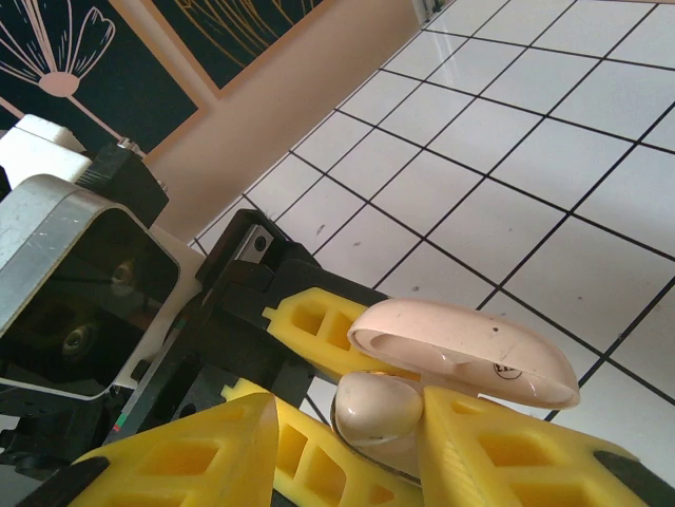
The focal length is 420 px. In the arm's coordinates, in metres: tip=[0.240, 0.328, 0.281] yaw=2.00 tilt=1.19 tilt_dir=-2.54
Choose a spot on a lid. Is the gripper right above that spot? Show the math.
Lid: at (475, 351)
Going straight down, the gripper lands at: (346, 411)
Error right in the picture ≈ 0.030 m
Error up in the picture ≈ 0.008 m
Picture right, in the arm's axes = (cos(yaw), sin(yaw)) = (cos(2.00), sin(2.00)) = (-0.416, 0.909)
Picture up, in the arm's axes = (-sin(yaw), cos(yaw)) = (-0.909, -0.416)
Move = error right · picture right + error up · picture up = 0.030 · (-0.416, 0.909) + 0.008 · (-0.909, -0.416) = (-0.020, 0.024) m
New position = tip + move = (0.240, 0.328) + (-0.020, 0.024) = (0.220, 0.352) m
Distance to move = √((-0.020)² + 0.024²) = 0.031 m
Lined up (within 0.02 m)? 0.031 ≥ 0.02, so no
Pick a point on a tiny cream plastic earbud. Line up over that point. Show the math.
Tiny cream plastic earbud: at (378, 409)
Going straight down, the gripper lands at: (346, 411)
Error right in the picture ≈ 0.010 m
Error up in the picture ≈ -0.004 m
Picture right, in the arm's axes = (cos(yaw), sin(yaw)) = (cos(2.00), sin(2.00)) = (-0.416, 0.909)
Picture up, in the arm's axes = (-sin(yaw), cos(yaw)) = (-0.909, -0.416)
Move = error right · picture right + error up · picture up = 0.010 · (-0.416, 0.909) + (-0.004) · (-0.909, -0.416) = (-0.001, 0.011) m
New position = tip + move = (0.240, 0.328) + (-0.001, 0.011) = (0.239, 0.339) m
Distance to move = √((-0.001)² + 0.011²) = 0.011 m
Lined up before the move (within 0.02 m)? 0.011 < 0.02, so yes
